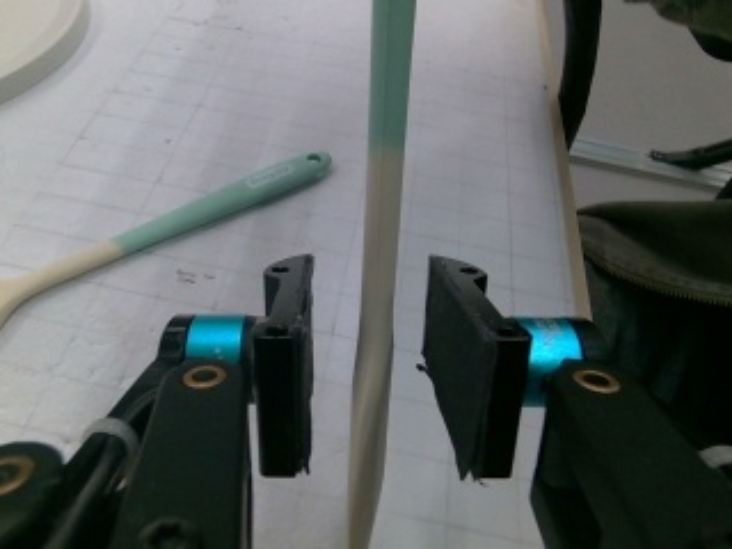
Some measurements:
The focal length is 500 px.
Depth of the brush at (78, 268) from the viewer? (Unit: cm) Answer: 18.8cm from the camera.
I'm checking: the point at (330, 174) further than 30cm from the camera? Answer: no
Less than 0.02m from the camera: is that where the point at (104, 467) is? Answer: no
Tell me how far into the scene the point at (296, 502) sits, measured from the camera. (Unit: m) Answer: Approximately 0.158m.
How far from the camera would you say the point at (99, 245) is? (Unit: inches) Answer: Roughly 7.7in from the viewpoint.
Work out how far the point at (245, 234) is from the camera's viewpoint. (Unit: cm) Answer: It's roughly 21.5cm from the lens.
